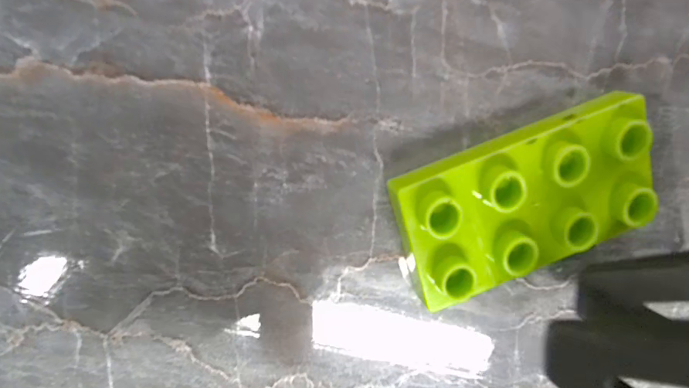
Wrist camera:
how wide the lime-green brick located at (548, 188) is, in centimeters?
About 3.2 centimeters.
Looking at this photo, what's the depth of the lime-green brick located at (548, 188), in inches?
Roughly 4.9 inches from the viewpoint.
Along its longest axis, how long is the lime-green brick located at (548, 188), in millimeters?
close to 63 millimeters
